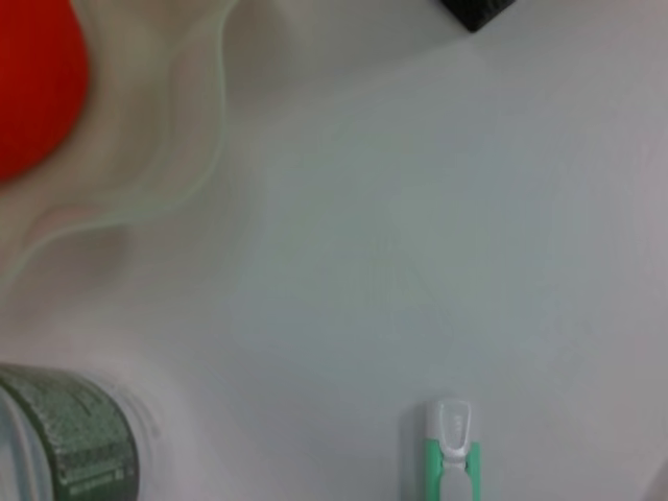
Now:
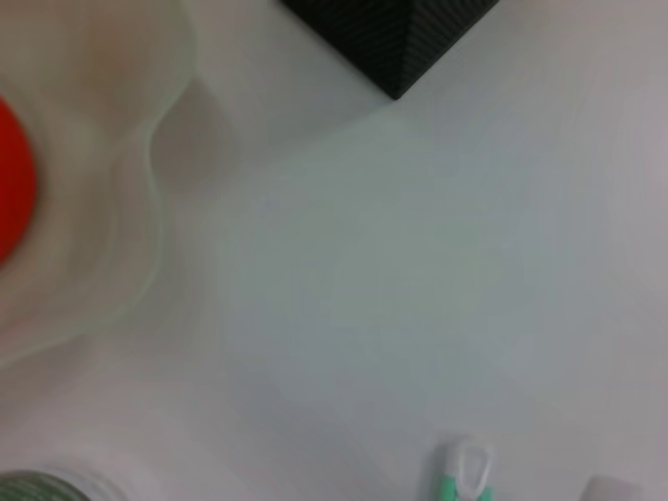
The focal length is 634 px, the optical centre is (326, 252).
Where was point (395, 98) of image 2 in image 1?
[471, 31]
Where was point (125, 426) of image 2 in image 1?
[158, 342]
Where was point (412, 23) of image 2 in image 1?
out of view
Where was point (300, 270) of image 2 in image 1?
[355, 200]
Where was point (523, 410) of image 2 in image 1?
[583, 369]
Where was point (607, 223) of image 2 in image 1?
out of view
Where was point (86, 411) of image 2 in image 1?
[118, 323]
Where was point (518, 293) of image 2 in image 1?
[588, 247]
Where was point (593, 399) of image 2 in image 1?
[660, 365]
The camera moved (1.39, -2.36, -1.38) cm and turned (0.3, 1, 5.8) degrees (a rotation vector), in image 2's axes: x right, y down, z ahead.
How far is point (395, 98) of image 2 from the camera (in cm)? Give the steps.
In image 1: (471, 31)
Lens distortion: small
Without the rotation = (471, 31) rotated by (-0.3, -1, -5.8) degrees = (436, 23)
Parallax in y = 23 - 98 = -75 px
Pixels from centre = 23 - 252 = -229 px
Depth = (focal length * move down - pixels from centre * move ahead) / parallax = (634 * (-2.36) - (-229) * (-1.38)) / (-75) = (-1496.24 - 316.02) / (-75) = -1812.26 / (-75) = 24.2 cm
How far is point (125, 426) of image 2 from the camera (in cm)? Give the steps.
In image 1: (158, 342)
Lens distortion: small
Without the rotation = (158, 342) rotated by (-0.3, -1, -5.8) degrees = (156, 363)
Parallax in y = 363 - 426 = -63 px
Pixels from centre = 363 - 252 = 111 px
Depth = (focal length * move down - pixels from centre * move ahead) / parallax = (634 * (-2.36) - 111 * (-1.38)) / (-63) = (-1496.24 - (-153.18)) / (-63) = -1343.06 / (-63) = 21.3 cm
